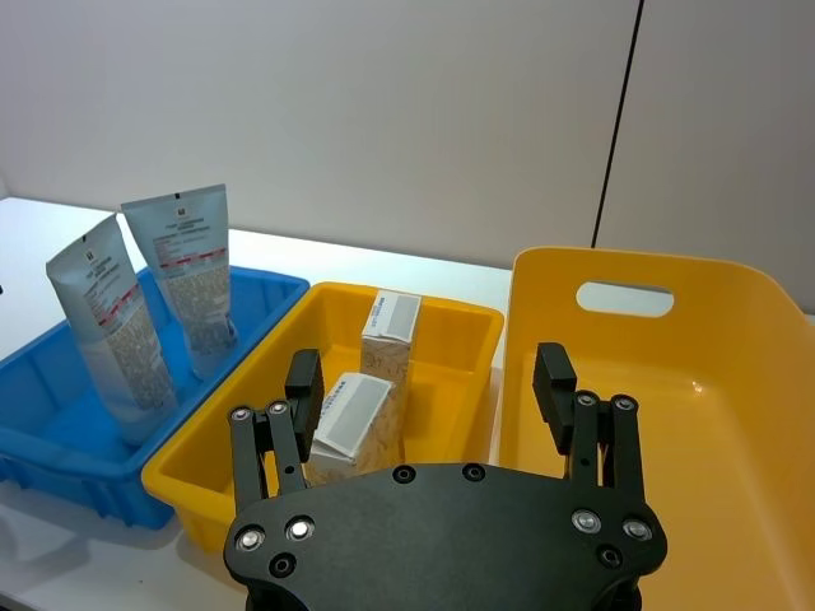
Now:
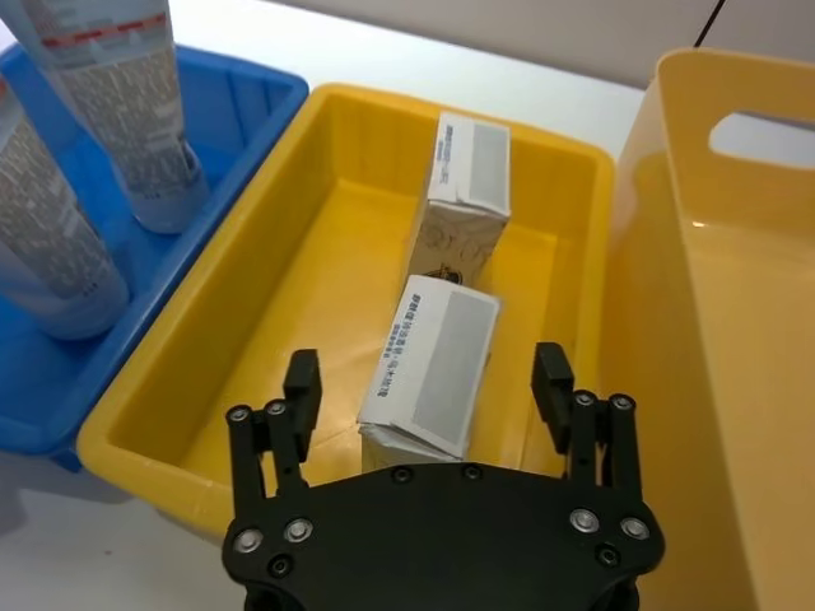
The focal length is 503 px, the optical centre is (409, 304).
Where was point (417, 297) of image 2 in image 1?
[343, 382]
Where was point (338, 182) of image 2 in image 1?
[331, 346]
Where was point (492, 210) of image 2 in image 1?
[399, 339]
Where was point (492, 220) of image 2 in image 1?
[400, 346]
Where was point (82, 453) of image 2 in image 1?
[145, 480]
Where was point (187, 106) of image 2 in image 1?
[235, 301]
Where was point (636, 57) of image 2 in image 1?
hidden
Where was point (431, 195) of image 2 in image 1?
[363, 333]
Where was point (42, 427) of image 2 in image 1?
[124, 465]
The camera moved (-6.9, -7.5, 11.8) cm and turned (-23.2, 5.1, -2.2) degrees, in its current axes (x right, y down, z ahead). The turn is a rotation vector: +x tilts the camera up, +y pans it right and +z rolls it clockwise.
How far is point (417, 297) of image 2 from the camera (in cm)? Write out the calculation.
Same point in image 1: (343, 382)
Lens distortion: small
Without the rotation = (343, 382) rotated by (23.2, -5.1, 2.2) degrees = (295, 171)
Shift in y = 171 − 297 = -126 px
Pixels from centre = 171 − 304 = -133 px
Depth = (focal length × move down − pixels from centre × move ahead) / shift = (503 × (-7.5) − (-133) × 11.8) / (-126) = (-3772.5 − (-1569.4)) / (-126) = -2203.1 / (-126) = 17.5 cm
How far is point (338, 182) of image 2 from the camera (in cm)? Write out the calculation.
Same point in image 1: (331, 346)
Lens distortion: small
Without the rotation = (331, 346) rotated by (23.2, -5.1, 2.2) degrees = (281, 131)
Shift in x = 281 − 338 = -57 px
Pixels from centre = 281 − 409 = -128 px
Depth = (focal length × move right − pixels from centre × move ahead) / shift = (503 × (-6.9) − (-128) × 11.8) / (-57) = (-3470.7 − (-1510.4)) / (-57) = -1960.3 / (-57) = 34.4 cm
